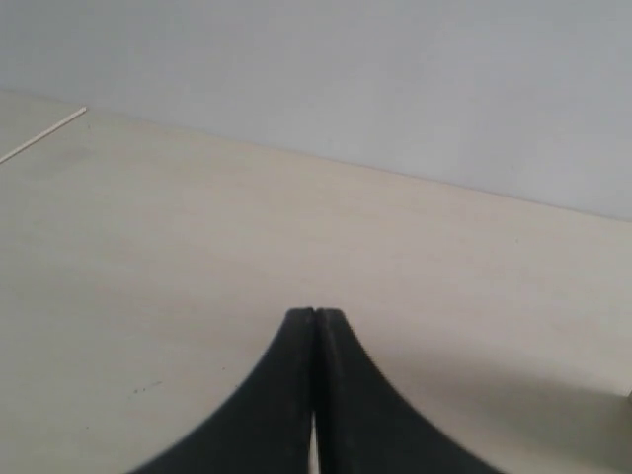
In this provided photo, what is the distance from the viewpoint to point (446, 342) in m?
0.413

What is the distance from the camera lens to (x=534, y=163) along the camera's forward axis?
66.0cm

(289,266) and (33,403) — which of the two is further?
(289,266)

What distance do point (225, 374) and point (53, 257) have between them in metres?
0.193

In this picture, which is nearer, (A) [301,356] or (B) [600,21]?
(A) [301,356]

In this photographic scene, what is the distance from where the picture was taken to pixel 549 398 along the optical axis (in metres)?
0.380

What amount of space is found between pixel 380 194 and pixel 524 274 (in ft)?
0.642

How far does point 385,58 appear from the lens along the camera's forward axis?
61.2 cm

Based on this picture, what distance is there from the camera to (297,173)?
63.9 cm

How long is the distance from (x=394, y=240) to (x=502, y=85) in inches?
9.84

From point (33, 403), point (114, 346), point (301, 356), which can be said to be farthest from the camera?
point (114, 346)

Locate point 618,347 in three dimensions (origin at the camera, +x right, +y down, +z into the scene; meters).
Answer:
(0.278, 0.121, 0.448)

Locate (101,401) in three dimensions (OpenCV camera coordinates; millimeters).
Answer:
(-135, 119, 312)

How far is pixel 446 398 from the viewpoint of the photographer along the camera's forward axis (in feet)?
1.185

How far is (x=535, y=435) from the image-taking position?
347 mm

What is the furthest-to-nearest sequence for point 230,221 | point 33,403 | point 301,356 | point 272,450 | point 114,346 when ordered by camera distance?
point 230,221, point 114,346, point 33,403, point 301,356, point 272,450

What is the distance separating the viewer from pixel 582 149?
2.103 ft

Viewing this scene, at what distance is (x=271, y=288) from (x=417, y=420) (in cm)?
36.5

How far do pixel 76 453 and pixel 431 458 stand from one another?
0.287 metres

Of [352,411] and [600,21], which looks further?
[600,21]

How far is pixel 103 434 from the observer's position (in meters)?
0.293

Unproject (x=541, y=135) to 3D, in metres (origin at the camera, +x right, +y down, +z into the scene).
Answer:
(0.296, -0.103, 0.638)
